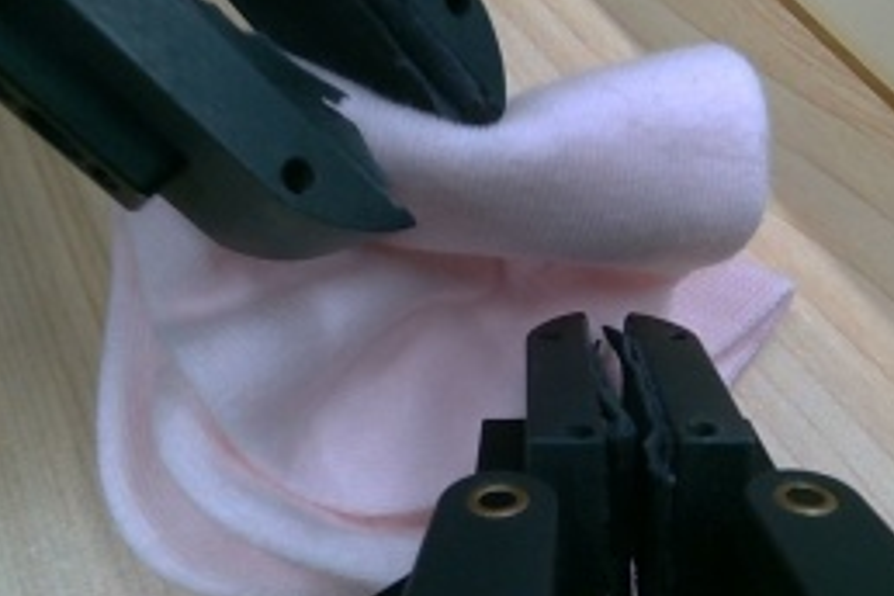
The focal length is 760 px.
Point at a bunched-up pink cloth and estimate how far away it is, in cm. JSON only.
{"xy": [310, 379], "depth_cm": 9.9}
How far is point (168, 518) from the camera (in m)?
0.11
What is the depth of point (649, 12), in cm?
17.1
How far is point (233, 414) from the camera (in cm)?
9.7
